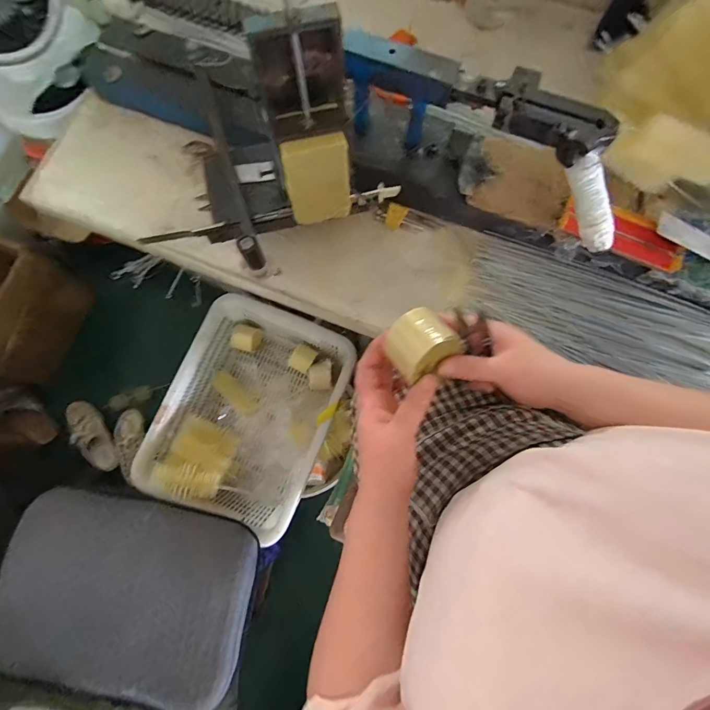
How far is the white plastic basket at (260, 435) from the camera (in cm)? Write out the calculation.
Opposite edges: (291, 313), (200, 510)
Actual size ≈ 43.3 cm
Size in pixels = √((291 − 200)² + (510 − 313)²) = 217 px
Focal length ≈ 370 px
Distance = focal length × actual size / size in pixels = 370 × 43.3 / 217 = 73.8 cm
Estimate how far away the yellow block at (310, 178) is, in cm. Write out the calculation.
Opposite edges: (311, 137), (326, 221)
Actual size ≈ 8.3 cm
Size in pixels = √((326 − 311)² + (221 − 137)²) = 85 px
Distance = focal length × actual size / size in pixels = 370 × 8.3 / 85 = 36.1 cm
